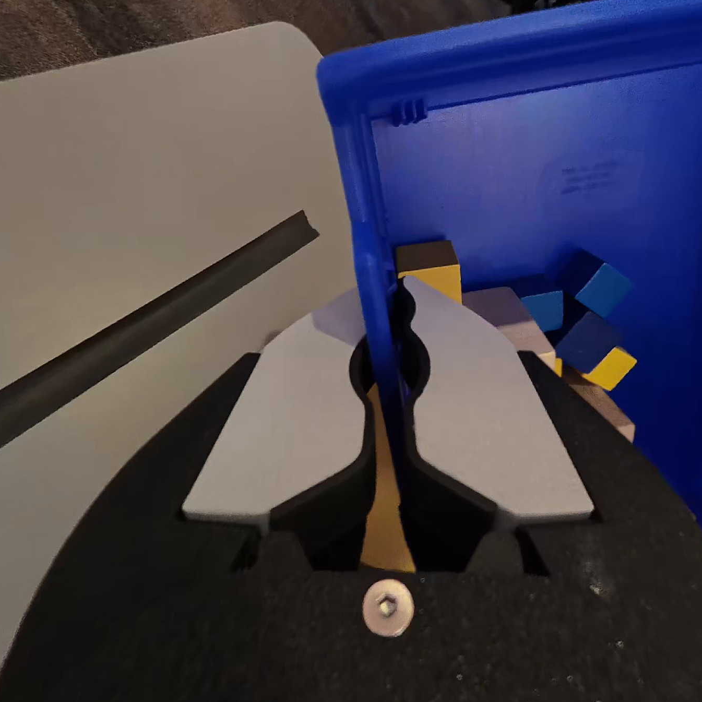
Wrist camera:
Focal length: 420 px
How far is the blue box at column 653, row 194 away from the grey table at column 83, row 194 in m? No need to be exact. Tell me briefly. It comes to 0.31 m.
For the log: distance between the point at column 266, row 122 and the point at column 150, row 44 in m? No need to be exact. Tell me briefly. Straight line: 1.00 m.
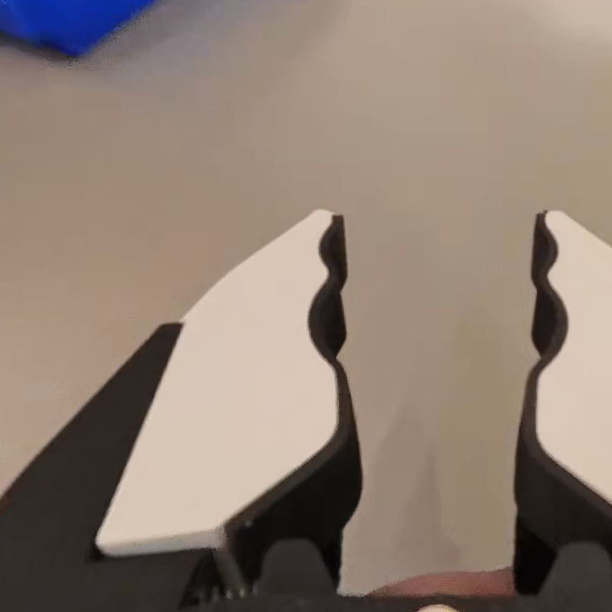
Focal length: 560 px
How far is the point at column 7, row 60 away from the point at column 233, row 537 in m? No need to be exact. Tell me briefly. It comes to 0.37 m.
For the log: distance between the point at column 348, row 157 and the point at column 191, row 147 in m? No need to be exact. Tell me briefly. Straight line: 0.08 m.
